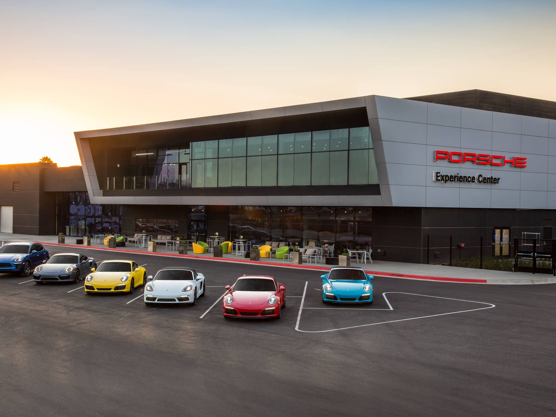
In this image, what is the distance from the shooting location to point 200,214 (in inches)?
1619

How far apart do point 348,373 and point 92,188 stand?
38.8m

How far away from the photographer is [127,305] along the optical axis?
16326 millimetres

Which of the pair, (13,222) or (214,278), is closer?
(214,278)

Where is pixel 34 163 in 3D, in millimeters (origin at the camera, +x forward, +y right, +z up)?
(51674, -26446, 4859)

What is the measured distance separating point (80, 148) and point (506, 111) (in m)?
36.4

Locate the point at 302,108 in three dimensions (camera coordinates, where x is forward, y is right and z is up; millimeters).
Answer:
(30497, 1531, 6299)

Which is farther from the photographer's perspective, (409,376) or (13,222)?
(13,222)

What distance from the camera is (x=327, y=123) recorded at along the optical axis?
105ft

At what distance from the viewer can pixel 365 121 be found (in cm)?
3066

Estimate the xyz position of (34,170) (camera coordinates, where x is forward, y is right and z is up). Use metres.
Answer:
(51.37, -26.29, 4.13)

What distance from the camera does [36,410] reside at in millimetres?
7378

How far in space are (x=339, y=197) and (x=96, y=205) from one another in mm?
28969

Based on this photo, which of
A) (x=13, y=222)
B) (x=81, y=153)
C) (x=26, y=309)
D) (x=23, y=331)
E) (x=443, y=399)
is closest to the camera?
(x=443, y=399)

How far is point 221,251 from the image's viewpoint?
3329 centimetres

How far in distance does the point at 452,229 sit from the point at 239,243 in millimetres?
15349

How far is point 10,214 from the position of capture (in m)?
54.3

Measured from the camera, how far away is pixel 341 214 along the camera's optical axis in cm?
3343

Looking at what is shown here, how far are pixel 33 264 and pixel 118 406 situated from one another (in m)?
18.2

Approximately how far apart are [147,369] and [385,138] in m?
21.7

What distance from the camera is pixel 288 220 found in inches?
1412

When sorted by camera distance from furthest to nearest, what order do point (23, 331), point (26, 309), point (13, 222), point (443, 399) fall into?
point (13, 222) → point (26, 309) → point (23, 331) → point (443, 399)

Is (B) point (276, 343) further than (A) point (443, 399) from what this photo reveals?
Yes
